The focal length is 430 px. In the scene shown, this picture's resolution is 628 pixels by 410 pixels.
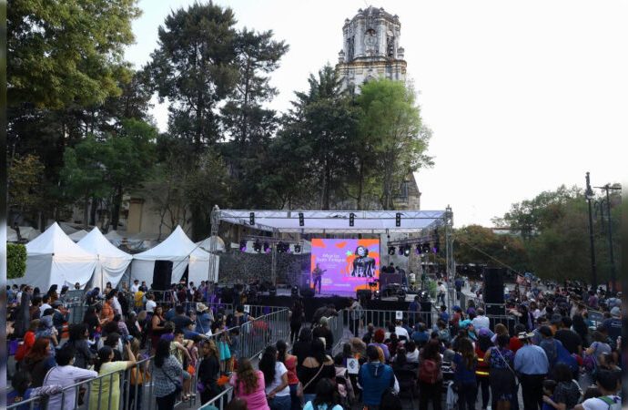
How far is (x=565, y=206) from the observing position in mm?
32500

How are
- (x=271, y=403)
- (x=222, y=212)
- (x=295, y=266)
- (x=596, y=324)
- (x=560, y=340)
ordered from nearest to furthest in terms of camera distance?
1. (x=271, y=403)
2. (x=560, y=340)
3. (x=596, y=324)
4. (x=222, y=212)
5. (x=295, y=266)

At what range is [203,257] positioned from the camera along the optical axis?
22.7 meters

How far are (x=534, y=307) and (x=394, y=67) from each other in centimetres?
3801

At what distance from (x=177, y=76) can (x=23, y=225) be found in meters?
20.1

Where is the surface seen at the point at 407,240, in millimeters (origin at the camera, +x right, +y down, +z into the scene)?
(4813, 1808, 21984)

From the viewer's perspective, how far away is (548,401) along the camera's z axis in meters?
5.09

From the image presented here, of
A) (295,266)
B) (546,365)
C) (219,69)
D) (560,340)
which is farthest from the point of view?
(219,69)

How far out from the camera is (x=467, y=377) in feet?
21.3

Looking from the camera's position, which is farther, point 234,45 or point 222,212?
point 234,45

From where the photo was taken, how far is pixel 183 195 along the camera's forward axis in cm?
3183

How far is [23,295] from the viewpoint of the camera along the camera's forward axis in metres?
8.93

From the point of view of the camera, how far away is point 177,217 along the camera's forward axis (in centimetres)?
3644

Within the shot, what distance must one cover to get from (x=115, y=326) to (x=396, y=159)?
29242 mm

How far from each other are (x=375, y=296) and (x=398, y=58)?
38.2 meters

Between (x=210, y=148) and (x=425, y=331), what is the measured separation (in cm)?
2856

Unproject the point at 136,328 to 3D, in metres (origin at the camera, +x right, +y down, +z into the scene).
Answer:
(-3.50, 2.43, 8.39)

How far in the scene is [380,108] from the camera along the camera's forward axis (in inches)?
1265

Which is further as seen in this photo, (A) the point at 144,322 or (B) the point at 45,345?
(A) the point at 144,322

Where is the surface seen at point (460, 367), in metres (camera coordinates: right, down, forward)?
(2.23, 2.49, 6.52)

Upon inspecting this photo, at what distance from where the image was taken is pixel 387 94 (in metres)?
32.8

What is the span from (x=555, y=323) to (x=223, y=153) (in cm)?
3029

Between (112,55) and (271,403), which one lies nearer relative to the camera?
(271,403)
